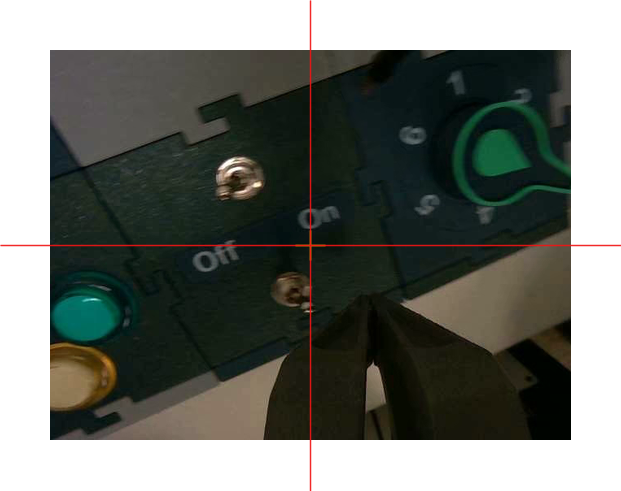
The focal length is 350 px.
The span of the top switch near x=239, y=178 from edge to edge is 2 centimetres.
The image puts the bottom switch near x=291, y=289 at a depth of 16 centimetres.
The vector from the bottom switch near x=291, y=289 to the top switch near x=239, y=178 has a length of 5 centimetres.
